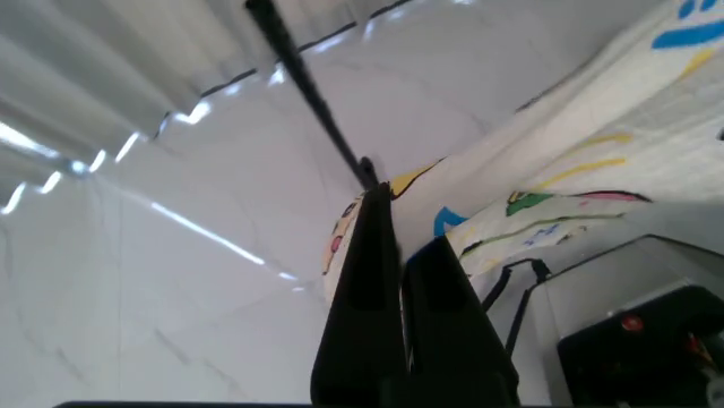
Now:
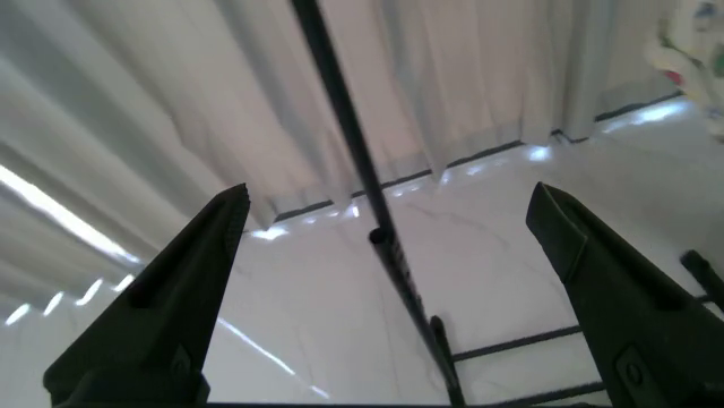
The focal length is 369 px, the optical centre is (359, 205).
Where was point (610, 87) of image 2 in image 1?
out of view
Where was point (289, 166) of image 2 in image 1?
[198, 28]
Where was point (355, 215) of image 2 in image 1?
[281, 81]
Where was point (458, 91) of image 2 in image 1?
out of view
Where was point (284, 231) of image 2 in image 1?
[208, 107]
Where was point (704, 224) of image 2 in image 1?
[602, 40]
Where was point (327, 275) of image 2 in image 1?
[260, 140]
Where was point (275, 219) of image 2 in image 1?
[197, 100]
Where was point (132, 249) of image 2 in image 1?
[48, 141]
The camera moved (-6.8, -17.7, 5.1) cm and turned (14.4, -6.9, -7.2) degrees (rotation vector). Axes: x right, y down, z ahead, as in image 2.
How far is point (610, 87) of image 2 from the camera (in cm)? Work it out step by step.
In image 1: out of view, so can't triangulate
Depth by eye ≈ 129.0 cm
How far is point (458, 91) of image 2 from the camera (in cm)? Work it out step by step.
In image 1: out of view, so can't triangulate
Depth by eye ≈ 126.8 cm
